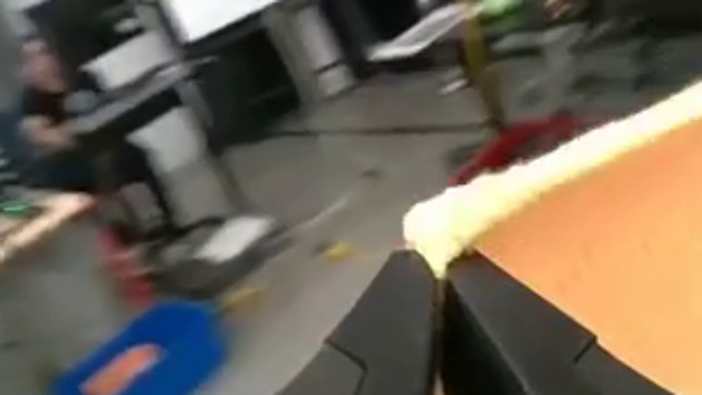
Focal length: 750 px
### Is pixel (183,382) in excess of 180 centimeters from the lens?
yes

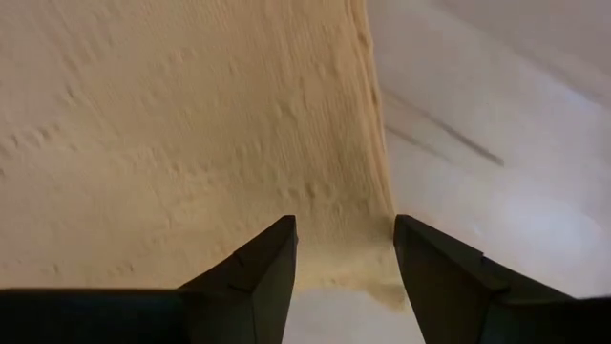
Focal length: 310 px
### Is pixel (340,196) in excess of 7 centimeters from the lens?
yes

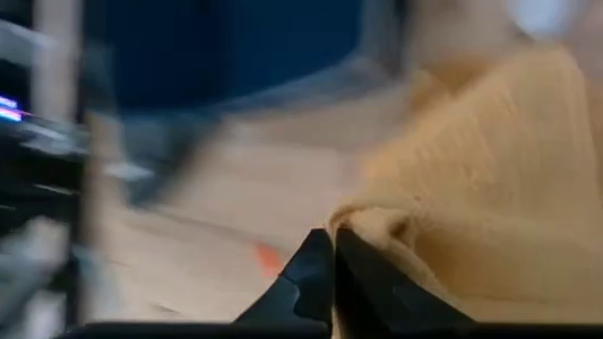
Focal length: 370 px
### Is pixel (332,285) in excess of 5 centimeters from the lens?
yes

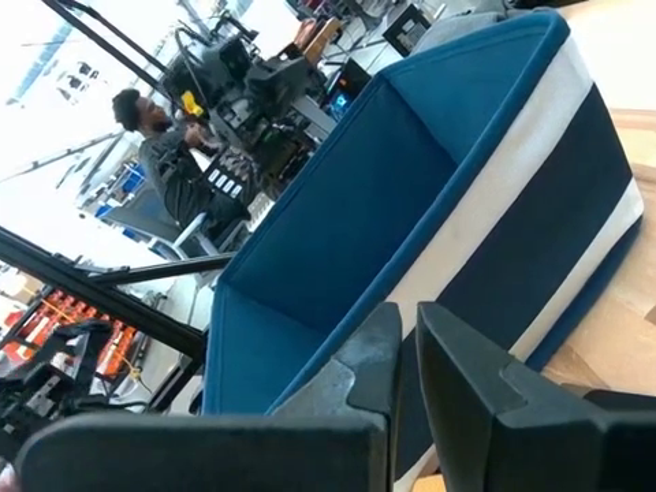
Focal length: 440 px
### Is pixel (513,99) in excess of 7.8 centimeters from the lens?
yes

